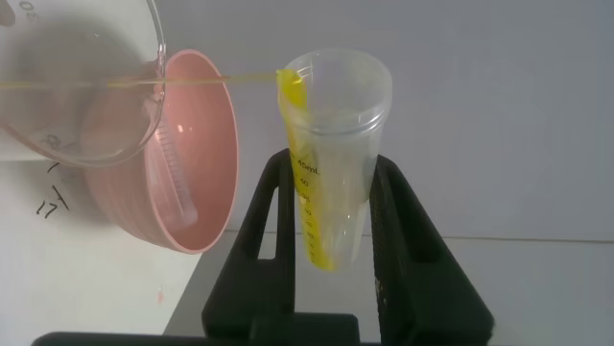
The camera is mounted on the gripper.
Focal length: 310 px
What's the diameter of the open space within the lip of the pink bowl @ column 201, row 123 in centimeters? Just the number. 13.5
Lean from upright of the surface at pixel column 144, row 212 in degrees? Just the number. 13
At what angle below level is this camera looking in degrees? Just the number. 7
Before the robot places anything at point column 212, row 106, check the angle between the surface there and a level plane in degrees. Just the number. 61
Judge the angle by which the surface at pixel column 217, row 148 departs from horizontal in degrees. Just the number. 67
